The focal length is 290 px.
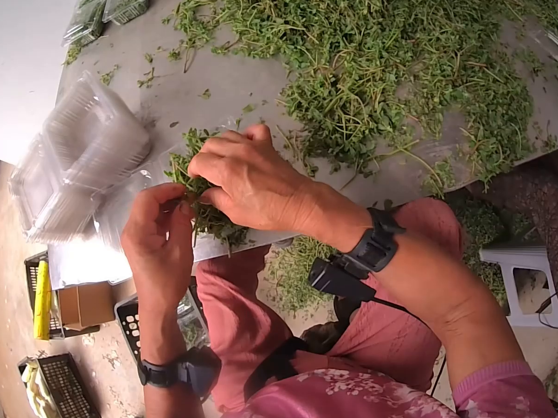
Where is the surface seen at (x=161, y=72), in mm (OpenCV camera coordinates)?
(-203, -239, 429)

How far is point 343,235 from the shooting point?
9.67 inches

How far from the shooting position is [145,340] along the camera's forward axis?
250mm

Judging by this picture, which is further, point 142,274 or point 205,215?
point 205,215

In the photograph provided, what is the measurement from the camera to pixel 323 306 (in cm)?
106.2

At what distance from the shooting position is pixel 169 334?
0.826 ft

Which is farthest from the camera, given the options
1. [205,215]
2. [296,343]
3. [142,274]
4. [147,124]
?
[296,343]

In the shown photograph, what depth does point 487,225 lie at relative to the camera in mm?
949

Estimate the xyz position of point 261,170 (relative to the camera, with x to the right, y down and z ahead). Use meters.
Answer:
(-0.015, -0.033, 0.247)

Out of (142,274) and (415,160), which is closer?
(142,274)

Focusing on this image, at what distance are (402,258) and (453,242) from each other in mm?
96

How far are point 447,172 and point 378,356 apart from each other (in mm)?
268

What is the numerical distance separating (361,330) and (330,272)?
0.554 feet

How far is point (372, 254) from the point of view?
0.802ft

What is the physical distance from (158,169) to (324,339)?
522 mm

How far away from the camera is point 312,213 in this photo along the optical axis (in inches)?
9.57

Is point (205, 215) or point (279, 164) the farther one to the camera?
point (205, 215)

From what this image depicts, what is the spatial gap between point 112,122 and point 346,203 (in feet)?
0.91

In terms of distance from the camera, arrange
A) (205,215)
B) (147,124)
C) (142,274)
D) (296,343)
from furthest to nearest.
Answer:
(296,343) → (147,124) → (205,215) → (142,274)

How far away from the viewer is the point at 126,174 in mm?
354

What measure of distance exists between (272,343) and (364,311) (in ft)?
0.65

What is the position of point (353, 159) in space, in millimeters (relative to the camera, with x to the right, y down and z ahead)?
(91, -60, 337)

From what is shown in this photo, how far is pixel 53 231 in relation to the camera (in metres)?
0.32
